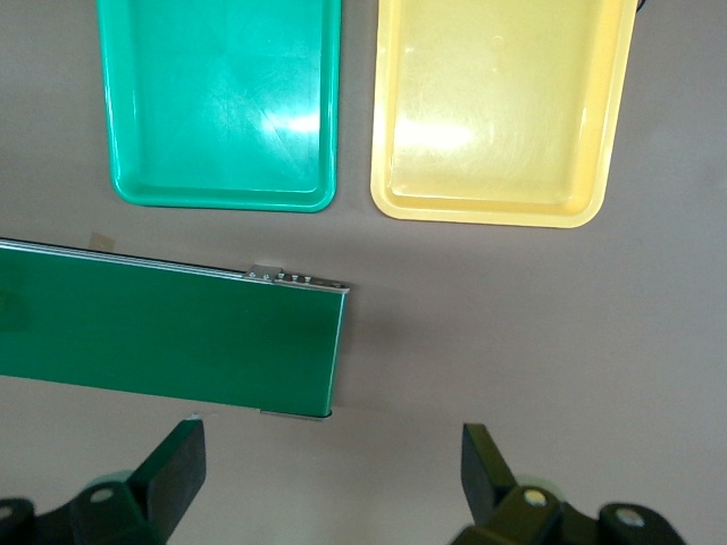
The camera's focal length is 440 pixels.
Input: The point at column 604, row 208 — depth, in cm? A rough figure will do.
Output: approximately 52 centimetres
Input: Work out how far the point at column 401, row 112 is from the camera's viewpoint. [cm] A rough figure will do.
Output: approximately 50 centimetres
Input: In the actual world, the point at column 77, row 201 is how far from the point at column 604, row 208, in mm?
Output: approximately 628 millimetres
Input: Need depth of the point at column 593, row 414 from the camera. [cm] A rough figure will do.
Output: approximately 58 centimetres
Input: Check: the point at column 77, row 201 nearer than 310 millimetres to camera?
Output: no
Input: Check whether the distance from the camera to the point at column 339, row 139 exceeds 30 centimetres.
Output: yes
